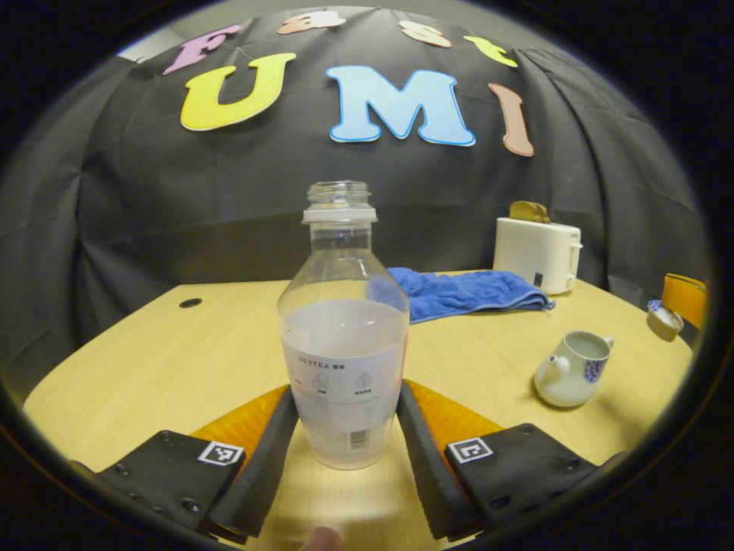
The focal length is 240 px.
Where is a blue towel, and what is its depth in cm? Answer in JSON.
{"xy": [446, 295], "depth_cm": 41.3}
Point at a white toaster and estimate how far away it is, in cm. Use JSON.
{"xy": [538, 247], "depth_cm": 39.8}
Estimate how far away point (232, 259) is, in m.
0.61
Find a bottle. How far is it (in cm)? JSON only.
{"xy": [344, 311], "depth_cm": 9.3}
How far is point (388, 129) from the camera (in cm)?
47.3
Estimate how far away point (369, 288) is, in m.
0.10
